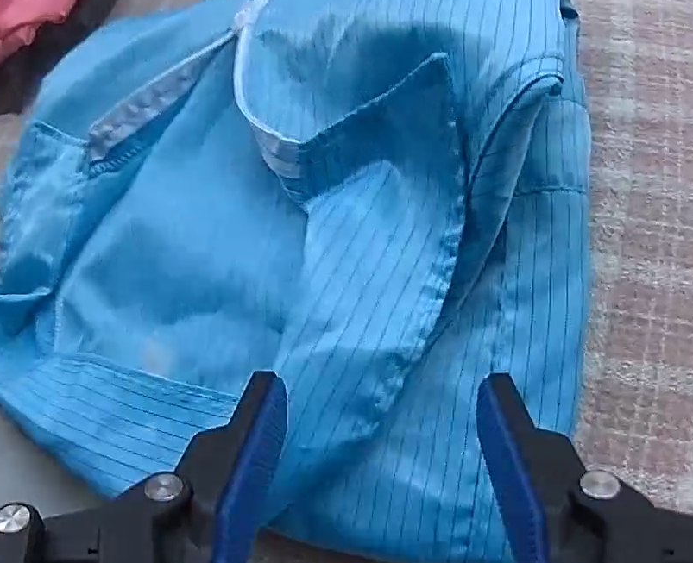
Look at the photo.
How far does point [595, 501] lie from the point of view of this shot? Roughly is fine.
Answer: 71 mm
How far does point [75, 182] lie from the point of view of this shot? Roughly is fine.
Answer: 238 mm
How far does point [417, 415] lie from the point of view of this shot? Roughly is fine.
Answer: 165 mm
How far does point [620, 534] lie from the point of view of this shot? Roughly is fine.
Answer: 64 mm
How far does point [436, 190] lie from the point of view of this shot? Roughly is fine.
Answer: 176 mm
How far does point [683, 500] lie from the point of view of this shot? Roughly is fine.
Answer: 140 mm
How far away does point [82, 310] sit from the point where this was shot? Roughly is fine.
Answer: 218 mm
